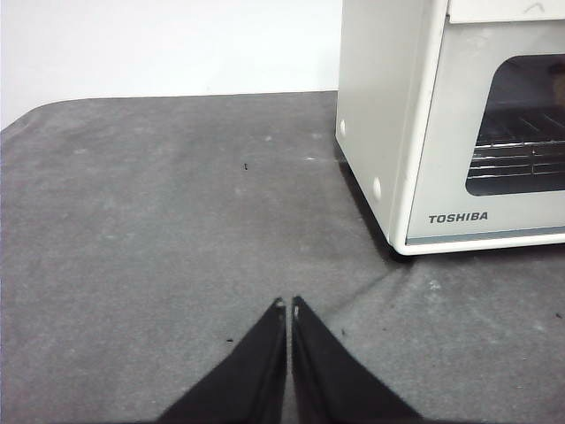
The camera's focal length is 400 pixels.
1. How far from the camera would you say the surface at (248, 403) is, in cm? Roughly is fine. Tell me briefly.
The distance from the camera to the surface at (248, 403) is 7 centimetres.
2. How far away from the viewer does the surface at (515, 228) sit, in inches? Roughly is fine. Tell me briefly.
The camera sees the surface at (515, 228) at a depth of 11 inches.
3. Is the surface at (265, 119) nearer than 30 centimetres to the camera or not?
Nope.
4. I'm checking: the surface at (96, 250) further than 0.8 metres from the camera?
Nope.
